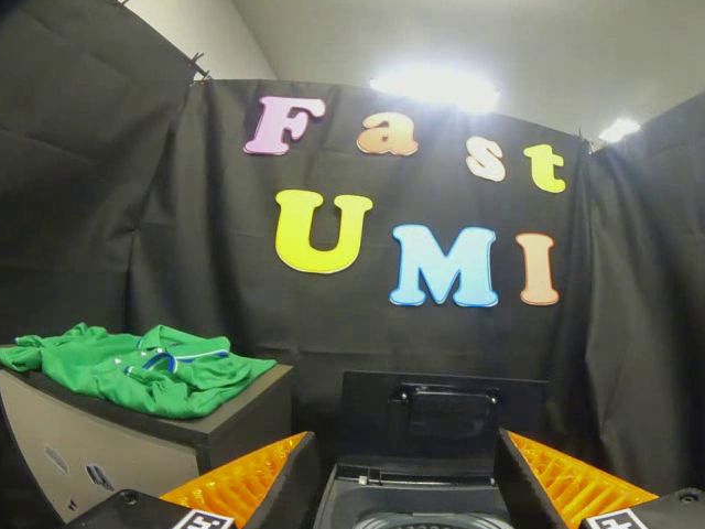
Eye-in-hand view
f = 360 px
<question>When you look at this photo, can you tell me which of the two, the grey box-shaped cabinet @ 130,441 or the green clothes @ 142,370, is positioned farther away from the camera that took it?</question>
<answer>The farther one is the green clothes.</answer>
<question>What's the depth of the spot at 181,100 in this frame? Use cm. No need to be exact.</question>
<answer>I'd estimate 122 cm.</answer>
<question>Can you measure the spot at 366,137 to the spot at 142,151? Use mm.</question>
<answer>About 846 mm apart.</answer>
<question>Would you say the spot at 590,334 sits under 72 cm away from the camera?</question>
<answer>no</answer>
